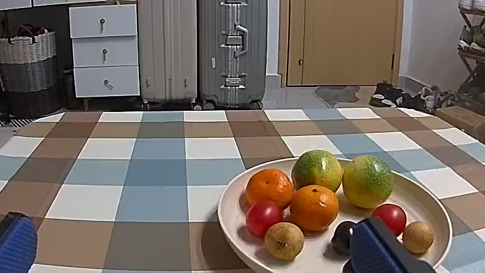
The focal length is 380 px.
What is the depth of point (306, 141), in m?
0.495
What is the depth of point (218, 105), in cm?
200.0
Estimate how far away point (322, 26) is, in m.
2.442
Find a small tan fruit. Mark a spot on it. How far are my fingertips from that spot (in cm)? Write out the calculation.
Where the fingertips would meet: pixel (192, 205), depth ~ 13.1 cm
Small tan fruit: pixel (282, 241), depth ~ 25.3 cm
Forward = object depth - fingertip depth = 25.3 - 13.1 = 12.2 cm
Right of the fingertips ~ 6.5 cm
Down from the fingertips ~ 6.2 cm
Straight-line distance = sqrt(forward**2 + right**2 + down**2) = sqrt(12.2**2 + 6.5**2 + 6.2**2) = 15.2 cm
